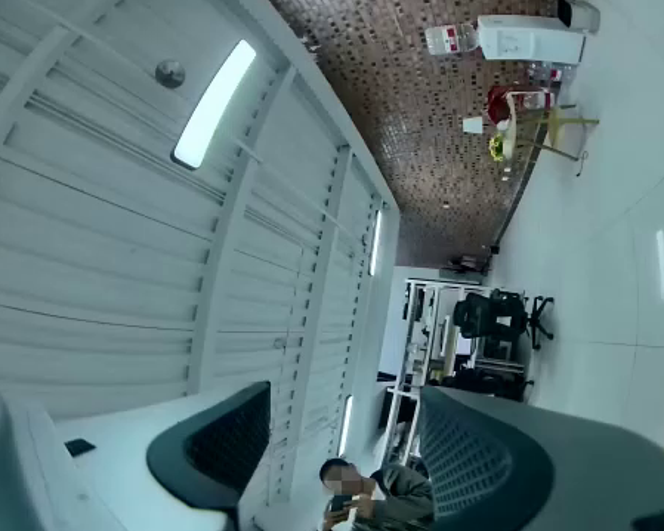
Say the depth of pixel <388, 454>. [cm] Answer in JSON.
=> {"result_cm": 322.9}
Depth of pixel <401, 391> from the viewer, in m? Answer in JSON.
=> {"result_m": 3.402}
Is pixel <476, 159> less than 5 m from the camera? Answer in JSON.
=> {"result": true}
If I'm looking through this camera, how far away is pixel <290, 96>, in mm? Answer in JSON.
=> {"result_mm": 2345}
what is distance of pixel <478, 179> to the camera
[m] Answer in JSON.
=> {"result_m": 3.087}
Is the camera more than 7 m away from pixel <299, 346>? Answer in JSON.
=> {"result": false}
